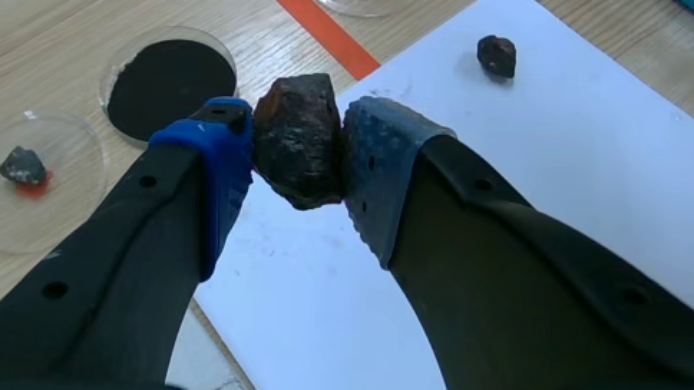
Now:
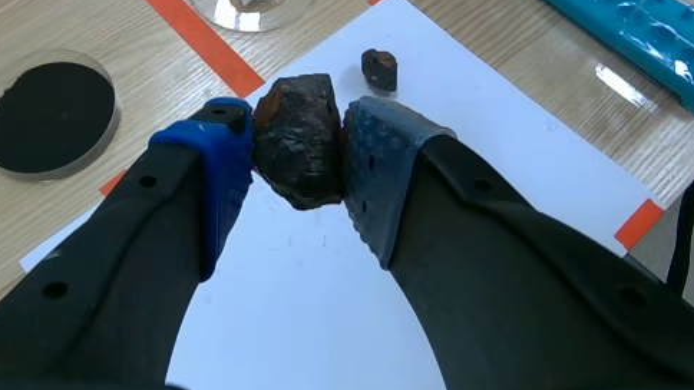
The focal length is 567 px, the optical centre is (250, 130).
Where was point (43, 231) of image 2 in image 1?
hidden
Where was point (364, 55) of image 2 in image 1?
[482, 41]
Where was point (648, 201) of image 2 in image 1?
out of view
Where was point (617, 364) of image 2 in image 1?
on the gripper
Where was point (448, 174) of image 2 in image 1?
on the gripper
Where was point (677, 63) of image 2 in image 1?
out of view
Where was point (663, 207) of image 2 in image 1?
out of view
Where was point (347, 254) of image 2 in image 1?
hidden
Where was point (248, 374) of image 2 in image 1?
[377, 345]
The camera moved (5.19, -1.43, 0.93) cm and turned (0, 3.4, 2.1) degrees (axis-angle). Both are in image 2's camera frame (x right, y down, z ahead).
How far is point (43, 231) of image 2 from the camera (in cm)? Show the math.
In image 1: hidden, so can't triangulate
Estimated depth ~ 31.9 cm
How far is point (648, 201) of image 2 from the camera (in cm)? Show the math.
In image 1: out of view, so can't triangulate
Estimated depth ~ 31.7 cm
